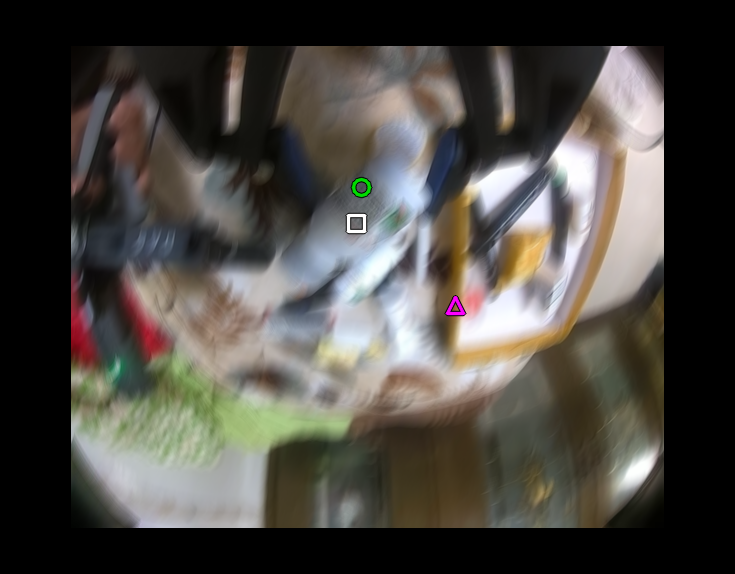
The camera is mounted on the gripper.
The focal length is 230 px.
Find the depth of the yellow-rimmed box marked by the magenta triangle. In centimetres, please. 24
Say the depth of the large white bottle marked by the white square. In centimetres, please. 10
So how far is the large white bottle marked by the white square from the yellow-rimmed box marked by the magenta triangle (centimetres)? 18
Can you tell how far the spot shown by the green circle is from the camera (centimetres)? 9
